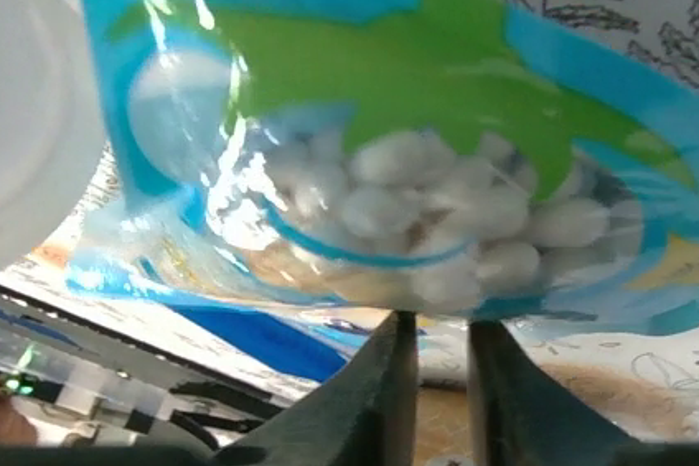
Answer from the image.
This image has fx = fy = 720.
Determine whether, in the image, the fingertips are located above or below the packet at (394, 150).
below
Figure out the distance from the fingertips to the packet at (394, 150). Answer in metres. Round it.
0.08
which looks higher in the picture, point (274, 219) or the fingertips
point (274, 219)
